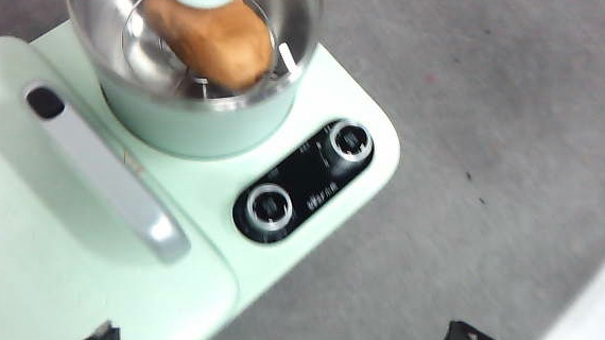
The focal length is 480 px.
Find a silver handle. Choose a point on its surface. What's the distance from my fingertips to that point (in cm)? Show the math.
Where the fingertips would meet: pixel (288, 339), depth ~ 12.3 cm
Silver handle: pixel (82, 146), depth ~ 28.5 cm
Ahead = object depth - fingertip depth = 28.5 - 12.3 = 16.2 cm
Right of the fingertips ~ -12.0 cm
Down from the fingertips ~ -7.5 cm
Total distance = sqrt(ahead**2 + right**2 + down**2) = sqrt(16.2**2 + (-12.0)**2 + (-7.5)**2) = 21.5 cm
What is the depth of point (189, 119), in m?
0.30
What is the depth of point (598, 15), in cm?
53.3
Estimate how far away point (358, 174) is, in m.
0.38
